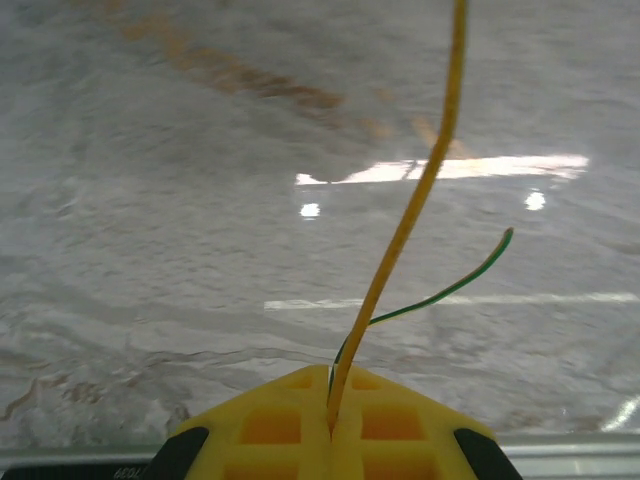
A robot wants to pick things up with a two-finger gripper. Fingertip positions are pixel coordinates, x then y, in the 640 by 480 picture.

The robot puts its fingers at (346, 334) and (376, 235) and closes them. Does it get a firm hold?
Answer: Yes

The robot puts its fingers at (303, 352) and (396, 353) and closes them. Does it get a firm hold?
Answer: No

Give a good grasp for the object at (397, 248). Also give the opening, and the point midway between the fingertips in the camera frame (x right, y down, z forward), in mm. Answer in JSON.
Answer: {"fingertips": [[314, 299], [402, 287]], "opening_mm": 30, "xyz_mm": [11, 18, 133]}

